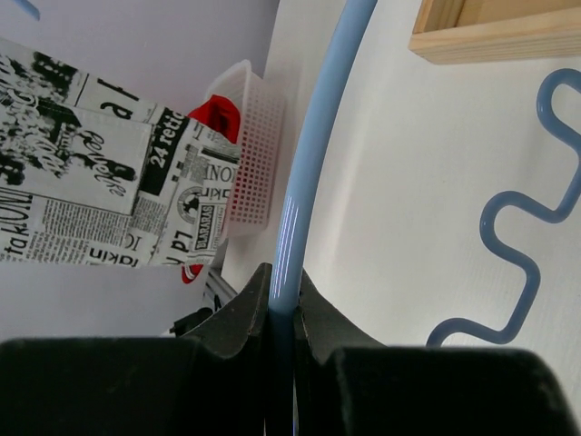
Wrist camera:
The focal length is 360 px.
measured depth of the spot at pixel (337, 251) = 20.6 inches.
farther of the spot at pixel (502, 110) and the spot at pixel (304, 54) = The spot at pixel (304, 54).
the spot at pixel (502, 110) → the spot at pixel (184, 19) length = 28.1 inches.
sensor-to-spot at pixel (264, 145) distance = 26.4 inches.
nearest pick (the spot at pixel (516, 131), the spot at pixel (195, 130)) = The spot at pixel (516, 131).
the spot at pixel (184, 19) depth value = 31.0 inches.
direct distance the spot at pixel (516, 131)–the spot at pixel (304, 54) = 18.0 inches.
